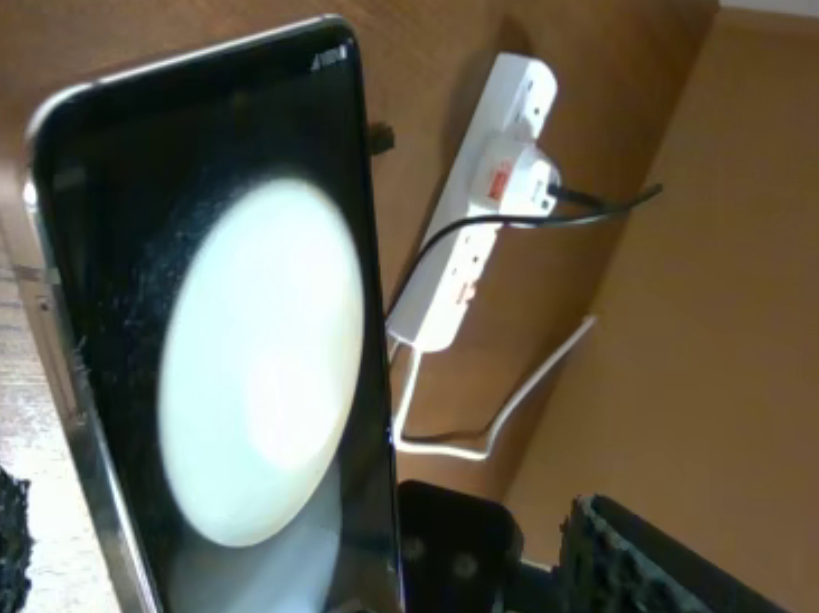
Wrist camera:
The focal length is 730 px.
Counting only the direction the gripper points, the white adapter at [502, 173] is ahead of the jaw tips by 36 cm.
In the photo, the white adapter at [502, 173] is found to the right of the gripper.
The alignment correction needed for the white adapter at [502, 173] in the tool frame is 12 cm right and 7 cm down.
